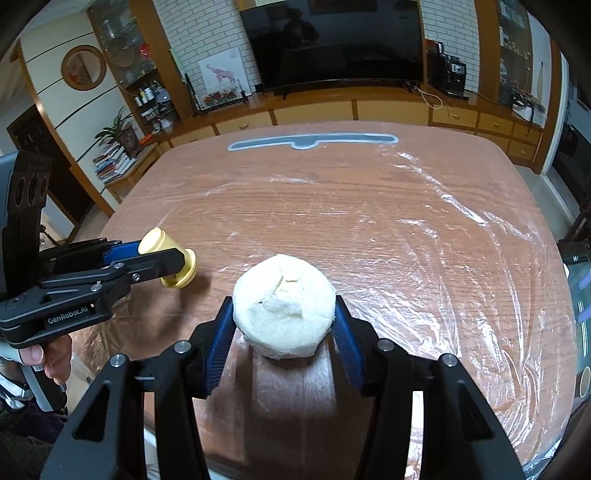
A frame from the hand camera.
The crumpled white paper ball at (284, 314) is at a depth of 9.7 centimetres.
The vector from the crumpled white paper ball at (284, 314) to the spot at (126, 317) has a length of 20.3 centimetres.
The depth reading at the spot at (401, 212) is 19.3 centimetres.
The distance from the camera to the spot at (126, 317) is 19.5 centimetres.
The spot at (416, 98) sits 109.0 centimetres from the camera.
